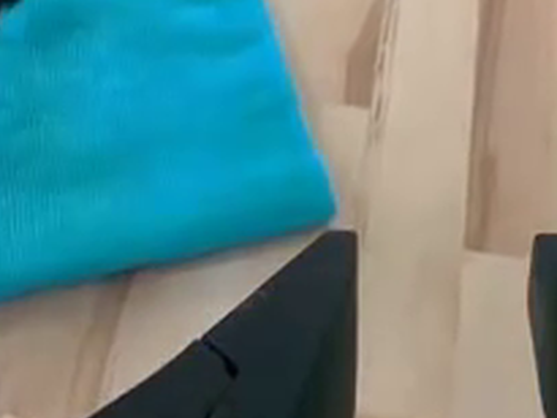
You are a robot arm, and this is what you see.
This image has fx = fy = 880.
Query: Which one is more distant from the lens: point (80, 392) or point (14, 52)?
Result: point (14, 52)
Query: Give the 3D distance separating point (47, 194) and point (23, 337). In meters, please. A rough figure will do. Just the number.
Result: 0.05
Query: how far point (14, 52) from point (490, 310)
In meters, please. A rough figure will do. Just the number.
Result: 0.21
